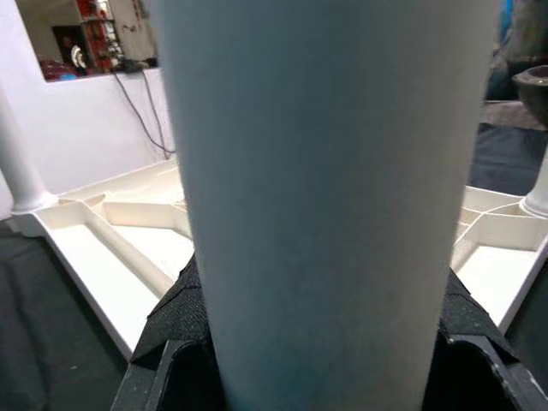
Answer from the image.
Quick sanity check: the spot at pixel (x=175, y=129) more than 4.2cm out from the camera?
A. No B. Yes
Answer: B. Yes
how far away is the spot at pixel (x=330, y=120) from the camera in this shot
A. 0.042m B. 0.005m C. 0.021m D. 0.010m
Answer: A. 0.042m
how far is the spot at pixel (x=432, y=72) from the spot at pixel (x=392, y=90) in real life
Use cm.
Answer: 0.5cm
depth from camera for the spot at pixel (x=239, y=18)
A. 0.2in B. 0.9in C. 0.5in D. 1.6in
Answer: D. 1.6in
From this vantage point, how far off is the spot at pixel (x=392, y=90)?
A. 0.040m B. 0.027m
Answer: A. 0.040m
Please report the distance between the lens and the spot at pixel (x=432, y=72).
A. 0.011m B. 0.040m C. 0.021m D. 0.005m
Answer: B. 0.040m
